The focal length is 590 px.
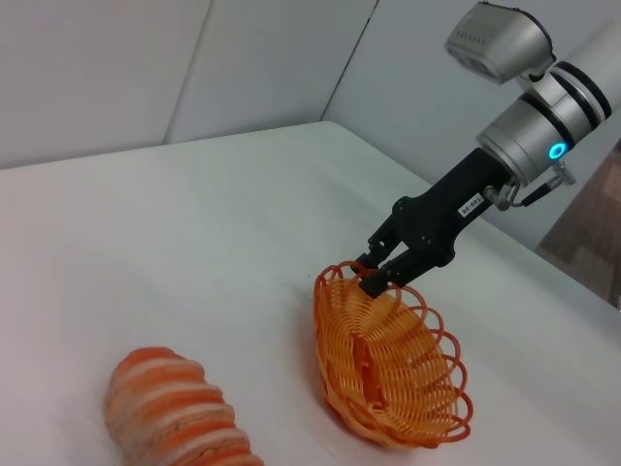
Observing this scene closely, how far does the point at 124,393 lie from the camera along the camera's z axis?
336 mm

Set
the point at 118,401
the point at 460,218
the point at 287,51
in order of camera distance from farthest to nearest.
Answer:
1. the point at 287,51
2. the point at 460,218
3. the point at 118,401

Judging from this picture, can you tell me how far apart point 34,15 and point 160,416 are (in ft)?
1.038

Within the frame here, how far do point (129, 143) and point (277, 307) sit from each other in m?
0.254

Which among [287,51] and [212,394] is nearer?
[212,394]

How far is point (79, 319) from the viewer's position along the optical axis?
0.409m

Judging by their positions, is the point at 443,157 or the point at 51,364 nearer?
the point at 51,364

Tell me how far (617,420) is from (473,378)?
0.175 metres

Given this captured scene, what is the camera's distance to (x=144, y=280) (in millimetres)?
470

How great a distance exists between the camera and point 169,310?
45.4 cm

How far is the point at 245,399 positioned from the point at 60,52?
0.315m

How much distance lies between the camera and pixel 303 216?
0.676 metres

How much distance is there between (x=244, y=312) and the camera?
0.490 metres

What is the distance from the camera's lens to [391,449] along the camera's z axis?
434mm

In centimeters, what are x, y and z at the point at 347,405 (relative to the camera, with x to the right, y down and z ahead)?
(3.1, 12.0, 42.1)

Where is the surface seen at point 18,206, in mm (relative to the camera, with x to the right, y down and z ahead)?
(-229, -24, 479)

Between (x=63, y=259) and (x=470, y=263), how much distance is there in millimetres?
506

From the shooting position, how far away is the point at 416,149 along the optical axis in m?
0.959

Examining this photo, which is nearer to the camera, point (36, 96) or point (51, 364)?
point (51, 364)

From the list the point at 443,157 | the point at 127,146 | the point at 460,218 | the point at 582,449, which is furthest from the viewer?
the point at 443,157

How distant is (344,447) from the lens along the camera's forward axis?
0.417 metres

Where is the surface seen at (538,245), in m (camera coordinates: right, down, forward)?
(0.355, 0.014, 0.904)

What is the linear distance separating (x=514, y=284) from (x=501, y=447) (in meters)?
0.321
